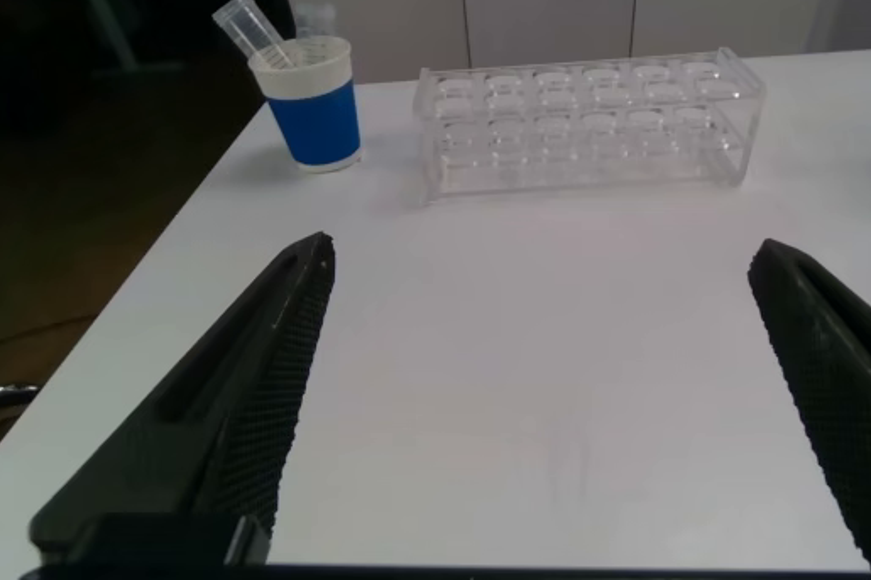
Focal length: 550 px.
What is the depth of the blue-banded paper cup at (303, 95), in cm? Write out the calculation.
Real span ~ 10.2 cm
Endpoints: (298, 44), (312, 170)
Span in the image = sqrt((312 - 298)**2 + (170 - 44)**2) = 127 px
Depth = focal length * real span / span in the image = 550 * 10.2 / 127 = 44.2 cm
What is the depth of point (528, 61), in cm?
135.9
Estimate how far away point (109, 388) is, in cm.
29.6
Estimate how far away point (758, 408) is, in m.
0.258
